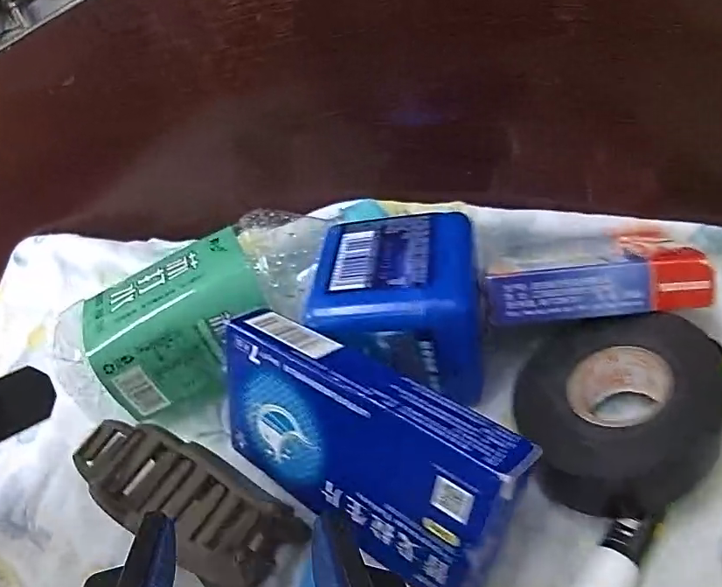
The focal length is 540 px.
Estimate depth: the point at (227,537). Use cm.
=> That's 13.1 cm.
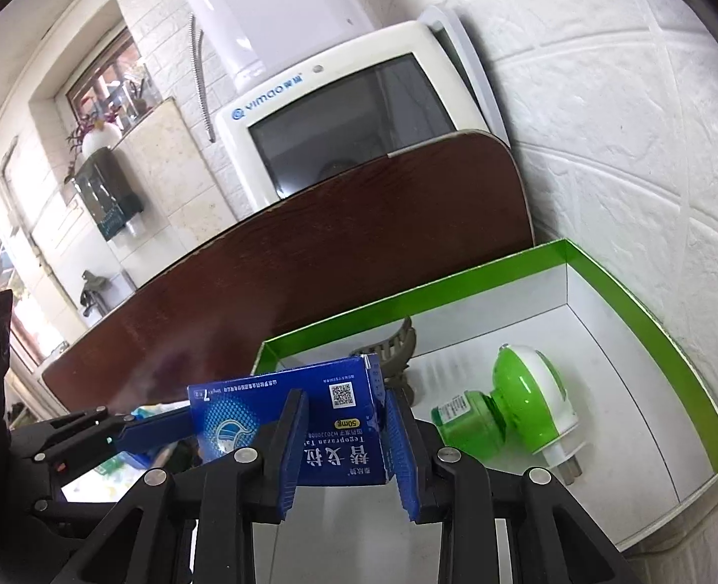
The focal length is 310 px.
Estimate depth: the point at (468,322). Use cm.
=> That's 23.9 cm.
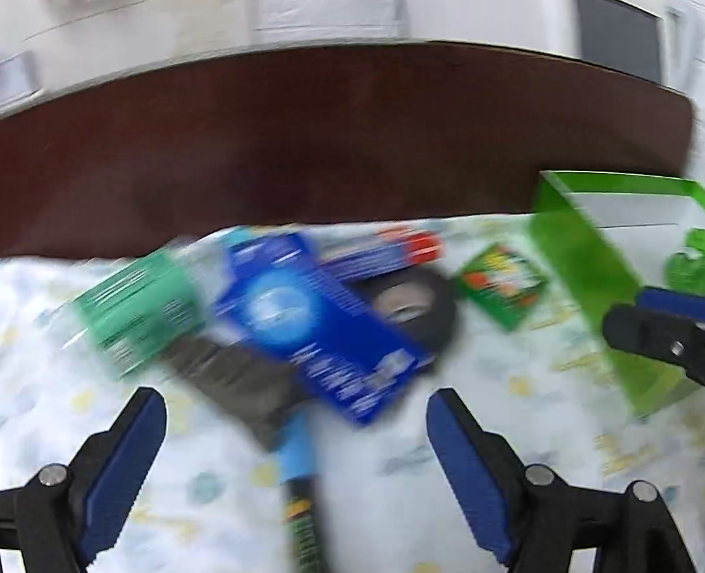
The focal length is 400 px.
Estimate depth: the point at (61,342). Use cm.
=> That's 24.3 cm.
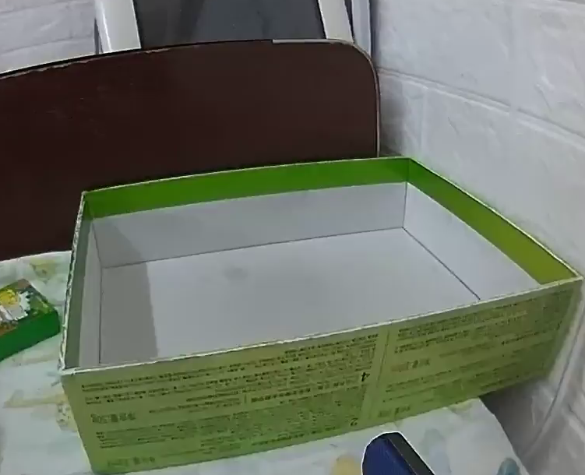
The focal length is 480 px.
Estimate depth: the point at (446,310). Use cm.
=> That's 20.1 cm.
